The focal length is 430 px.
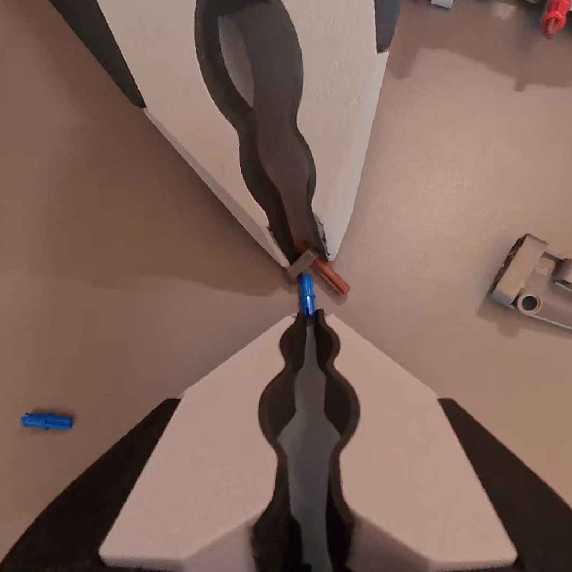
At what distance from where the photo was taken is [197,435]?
82mm

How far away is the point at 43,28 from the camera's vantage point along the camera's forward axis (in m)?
0.205

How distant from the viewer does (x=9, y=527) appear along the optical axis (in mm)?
144

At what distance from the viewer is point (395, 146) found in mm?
172

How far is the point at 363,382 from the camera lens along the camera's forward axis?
96 millimetres

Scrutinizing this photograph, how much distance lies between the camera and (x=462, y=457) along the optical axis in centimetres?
7.4

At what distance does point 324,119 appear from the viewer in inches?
4.78
